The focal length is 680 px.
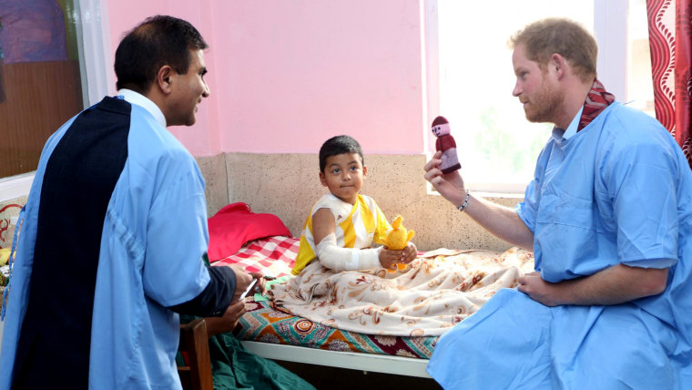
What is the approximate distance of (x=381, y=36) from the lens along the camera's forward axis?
366 cm

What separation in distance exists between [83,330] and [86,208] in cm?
30

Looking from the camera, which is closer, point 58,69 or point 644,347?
point 644,347

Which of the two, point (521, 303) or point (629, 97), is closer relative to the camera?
point (521, 303)

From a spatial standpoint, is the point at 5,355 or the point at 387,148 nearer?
the point at 5,355

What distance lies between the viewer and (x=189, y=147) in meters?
3.91

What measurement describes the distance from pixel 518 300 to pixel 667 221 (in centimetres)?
54

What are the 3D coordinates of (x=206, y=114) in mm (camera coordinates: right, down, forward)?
(-826, -476, 4035)

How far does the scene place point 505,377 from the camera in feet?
6.61

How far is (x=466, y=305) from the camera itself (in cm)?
258

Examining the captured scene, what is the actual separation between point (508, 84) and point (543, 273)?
1667 millimetres

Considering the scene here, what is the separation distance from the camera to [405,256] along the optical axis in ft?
9.45

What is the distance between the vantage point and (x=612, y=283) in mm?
1881

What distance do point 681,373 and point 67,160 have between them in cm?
171

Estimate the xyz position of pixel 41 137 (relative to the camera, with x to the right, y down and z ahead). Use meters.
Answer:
(-1.40, -0.26, 3.13)

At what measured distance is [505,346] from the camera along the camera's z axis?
2062mm

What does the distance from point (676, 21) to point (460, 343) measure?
5.49 ft

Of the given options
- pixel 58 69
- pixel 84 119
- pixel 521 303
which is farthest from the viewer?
pixel 58 69

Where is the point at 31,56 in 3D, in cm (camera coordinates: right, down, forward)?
(-140, -61, 304)

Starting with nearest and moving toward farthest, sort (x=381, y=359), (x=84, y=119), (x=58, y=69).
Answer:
(x=84, y=119), (x=381, y=359), (x=58, y=69)

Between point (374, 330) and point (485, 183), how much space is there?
1.36 metres

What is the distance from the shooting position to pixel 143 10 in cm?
357

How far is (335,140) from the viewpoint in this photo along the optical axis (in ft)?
10.3
